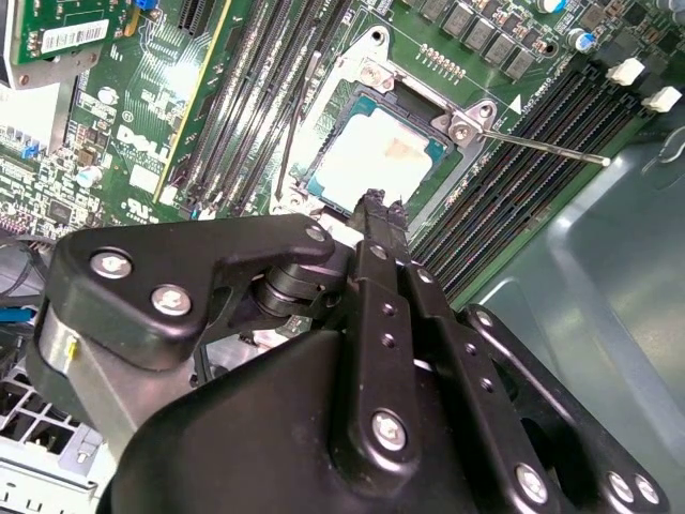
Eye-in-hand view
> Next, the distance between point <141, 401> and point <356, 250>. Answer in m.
0.069 meters.
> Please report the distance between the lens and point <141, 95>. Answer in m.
0.192 meters.
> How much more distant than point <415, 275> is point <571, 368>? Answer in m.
0.039 meters.
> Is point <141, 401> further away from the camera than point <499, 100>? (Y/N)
N.
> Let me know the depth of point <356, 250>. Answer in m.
0.119 meters.
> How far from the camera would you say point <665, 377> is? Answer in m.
0.131 meters.
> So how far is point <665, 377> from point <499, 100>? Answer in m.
0.121 meters.
